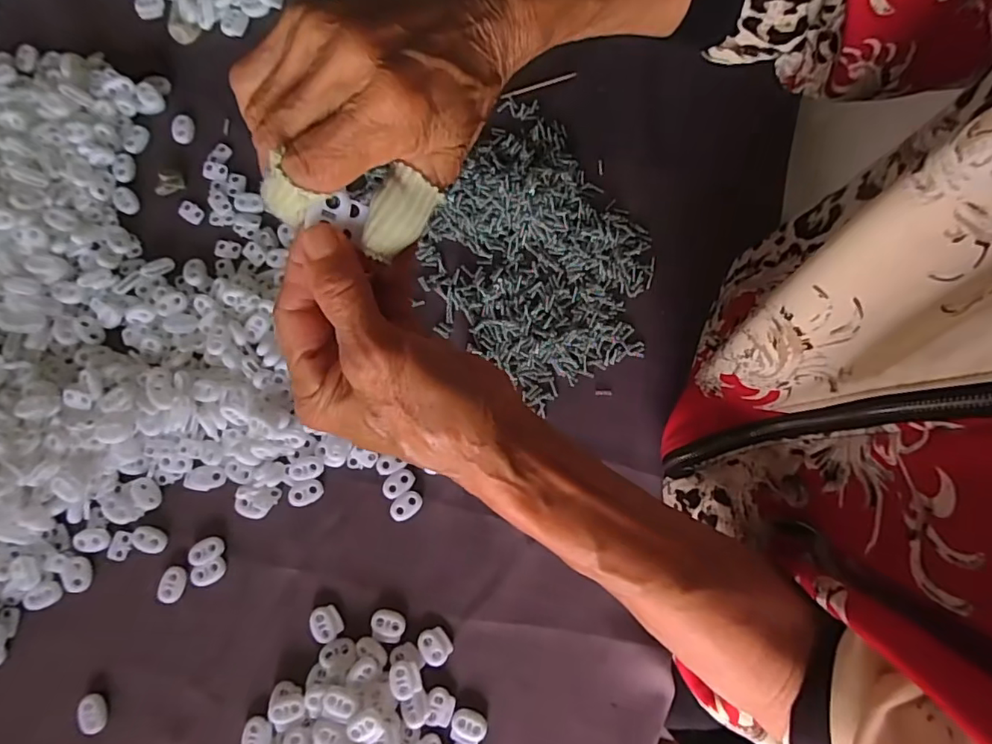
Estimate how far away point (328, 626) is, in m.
0.35
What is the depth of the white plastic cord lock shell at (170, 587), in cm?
35.8
